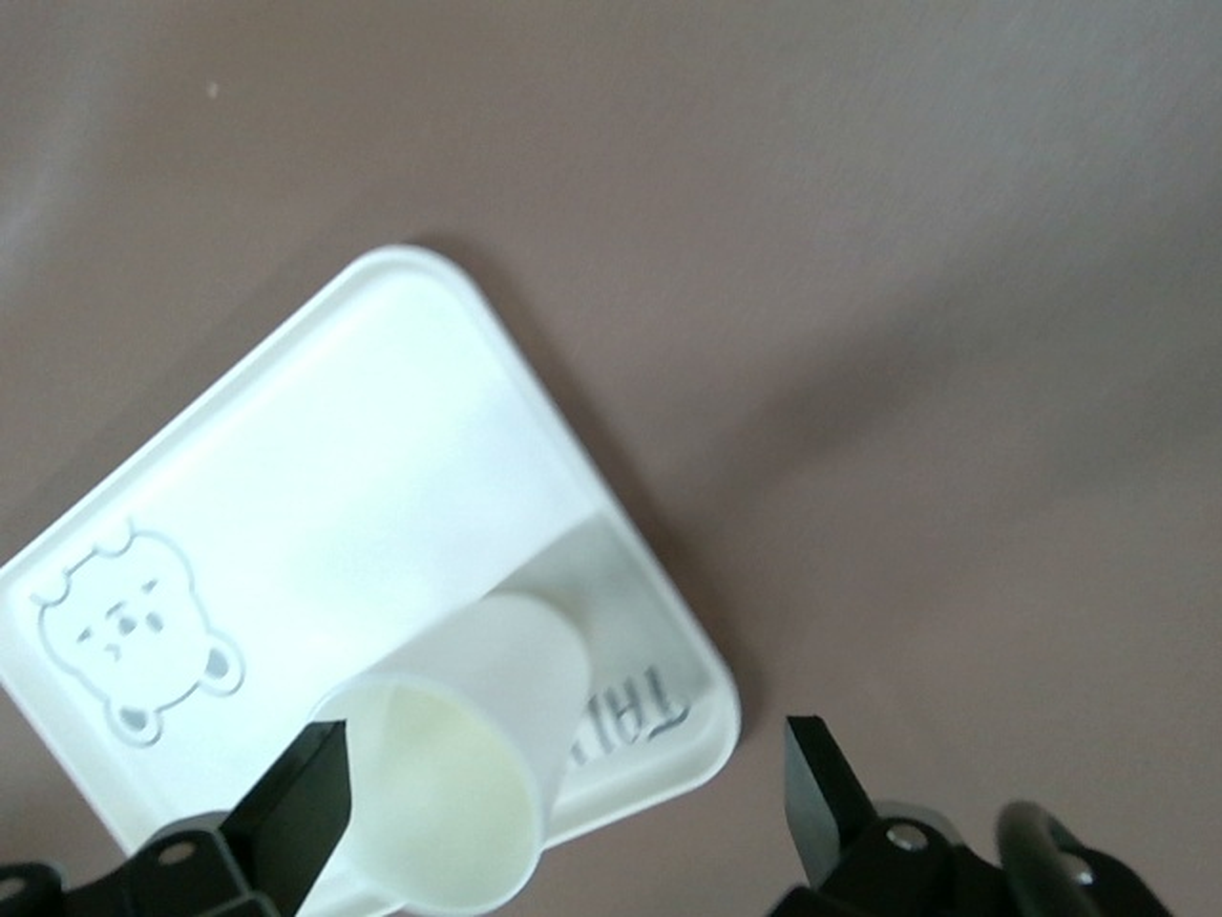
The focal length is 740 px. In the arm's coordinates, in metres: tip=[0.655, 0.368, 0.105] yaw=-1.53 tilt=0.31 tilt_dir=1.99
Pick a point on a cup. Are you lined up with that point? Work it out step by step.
Cup: at (464, 717)
Where the gripper would land: (660, 571)
Offset right in the image: about -0.043 m
Offset up in the image: about -0.024 m
Image right, in the arm's axes = (cos(yaw), sin(yaw)) = (cos(-1.53), sin(-1.53)) = (0.041, -0.999)
Image up, in the arm's axes = (-sin(yaw), cos(yaw)) = (0.999, 0.041)
Move = offset right * image right + offset up * image up = -0.043 * (0.041, -0.999) + (-0.024) * (0.999, 0.041) = (-0.026, 0.042) m
Target = tip + move = (0.655, 0.368) + (-0.026, 0.042) = (0.629, 0.410) m
Distance to move = sqrt((-0.026)^2 + 0.042^2) = 0.049 m
Lined up (within 0.02 m)? 0.049 >= 0.02, so no
